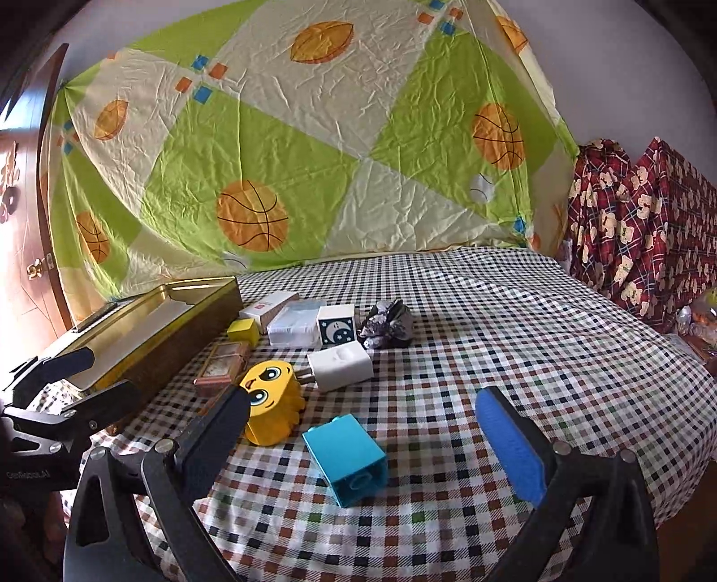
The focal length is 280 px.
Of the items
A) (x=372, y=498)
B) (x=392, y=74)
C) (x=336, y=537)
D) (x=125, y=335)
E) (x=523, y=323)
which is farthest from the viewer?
(x=392, y=74)

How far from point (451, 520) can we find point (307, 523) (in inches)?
2.94

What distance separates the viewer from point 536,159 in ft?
1.600

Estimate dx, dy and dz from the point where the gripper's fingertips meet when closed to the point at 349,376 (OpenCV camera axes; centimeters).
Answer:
(-1.1, 1.8, 8.7)

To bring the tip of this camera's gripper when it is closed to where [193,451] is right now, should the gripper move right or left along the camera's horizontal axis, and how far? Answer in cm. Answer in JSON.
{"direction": "left", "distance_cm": 5.1}

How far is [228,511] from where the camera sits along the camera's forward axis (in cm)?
11.4

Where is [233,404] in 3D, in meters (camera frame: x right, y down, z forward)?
(-0.048, 0.036, 0.092)

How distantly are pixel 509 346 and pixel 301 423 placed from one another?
20.0cm

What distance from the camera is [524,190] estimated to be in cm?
49.3

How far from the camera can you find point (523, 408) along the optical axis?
0.544 ft

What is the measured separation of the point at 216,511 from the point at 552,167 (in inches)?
32.99

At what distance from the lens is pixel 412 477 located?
13.3 centimetres

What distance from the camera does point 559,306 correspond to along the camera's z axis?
290 millimetres

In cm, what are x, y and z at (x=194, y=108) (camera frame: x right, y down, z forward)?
(-35.8, -43.0, 39.0)

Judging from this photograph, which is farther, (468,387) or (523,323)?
(523,323)

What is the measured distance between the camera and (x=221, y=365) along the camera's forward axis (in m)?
0.231

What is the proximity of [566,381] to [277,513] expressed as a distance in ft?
0.762

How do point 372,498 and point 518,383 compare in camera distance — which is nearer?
point 372,498

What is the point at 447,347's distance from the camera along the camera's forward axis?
256 mm

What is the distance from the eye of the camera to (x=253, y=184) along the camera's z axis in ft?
1.575

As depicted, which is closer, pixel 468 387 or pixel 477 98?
pixel 468 387

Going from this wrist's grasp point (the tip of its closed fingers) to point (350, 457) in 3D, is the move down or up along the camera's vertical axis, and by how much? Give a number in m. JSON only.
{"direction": "down", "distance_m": 0.037}

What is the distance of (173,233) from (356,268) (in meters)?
0.434

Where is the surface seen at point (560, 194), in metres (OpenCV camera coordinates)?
(0.515, -0.297, 0.532)

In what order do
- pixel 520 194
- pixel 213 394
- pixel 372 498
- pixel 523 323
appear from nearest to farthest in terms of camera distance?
pixel 372 498 < pixel 213 394 < pixel 523 323 < pixel 520 194

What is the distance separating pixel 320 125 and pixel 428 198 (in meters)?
0.264

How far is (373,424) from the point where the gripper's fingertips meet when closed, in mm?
63
